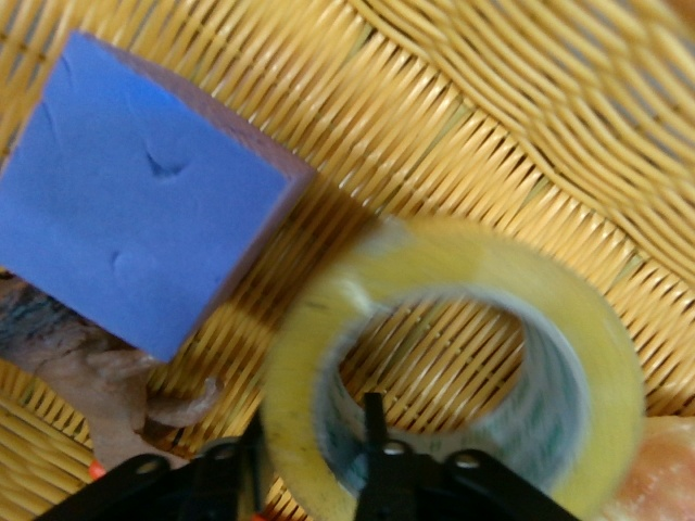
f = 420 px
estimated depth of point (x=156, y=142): 99 mm
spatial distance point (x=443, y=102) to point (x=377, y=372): 107 mm
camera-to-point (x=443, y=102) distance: 147 mm
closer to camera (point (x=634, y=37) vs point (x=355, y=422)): point (x=634, y=37)
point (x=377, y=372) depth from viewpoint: 174 mm
